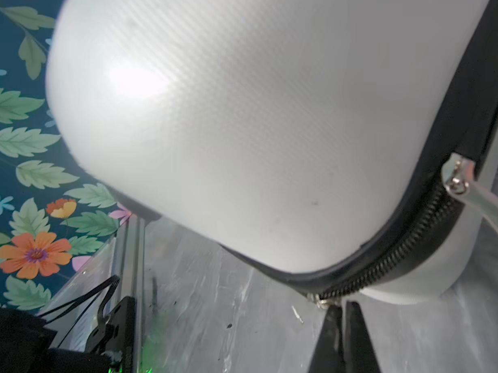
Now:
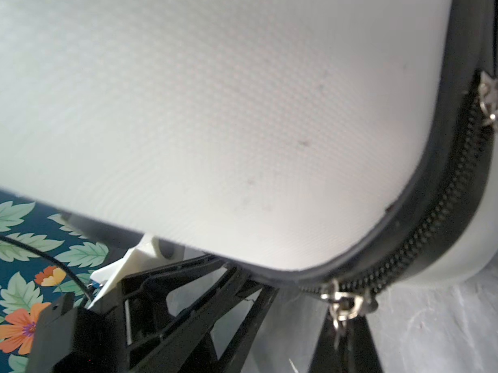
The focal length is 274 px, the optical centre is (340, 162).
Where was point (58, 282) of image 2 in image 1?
[66, 215]
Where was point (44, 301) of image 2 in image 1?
[50, 231]
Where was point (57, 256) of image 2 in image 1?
[70, 190]
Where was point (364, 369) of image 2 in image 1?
on the gripper
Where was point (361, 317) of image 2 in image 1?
on the gripper
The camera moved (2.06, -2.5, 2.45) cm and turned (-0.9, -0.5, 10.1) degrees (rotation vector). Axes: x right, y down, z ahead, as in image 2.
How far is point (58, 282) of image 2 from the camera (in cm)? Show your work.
In image 1: (66, 215)
Lens distortion: small, but non-square pixels can throw off triangulation
Depth ~ 46.1 cm
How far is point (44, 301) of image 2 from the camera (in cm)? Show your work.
In image 1: (50, 231)
Lens distortion: small, but non-square pixels can throw off triangulation
Depth ~ 45.5 cm
